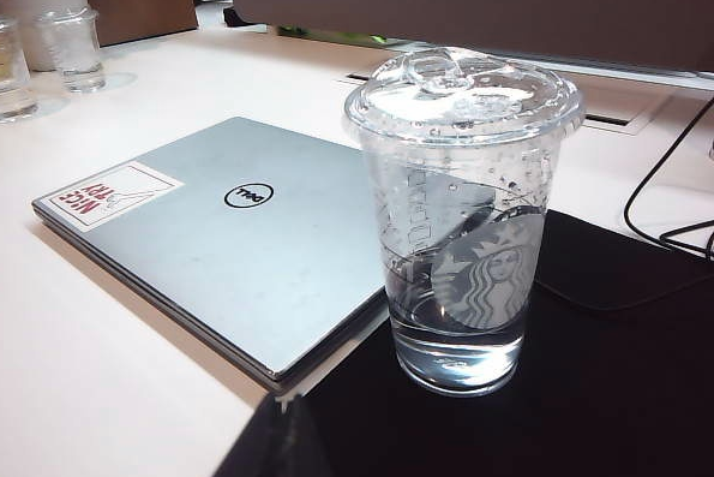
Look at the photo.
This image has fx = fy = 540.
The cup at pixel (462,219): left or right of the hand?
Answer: Right.
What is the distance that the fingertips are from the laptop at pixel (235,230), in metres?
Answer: Approx. 0.315 metres.
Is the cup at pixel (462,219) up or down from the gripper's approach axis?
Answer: Down.
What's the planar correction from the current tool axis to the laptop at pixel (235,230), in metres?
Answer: 0.072 metres left, 0.146 metres down.
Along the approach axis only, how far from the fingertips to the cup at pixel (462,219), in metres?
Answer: Approx. 0.118 metres.
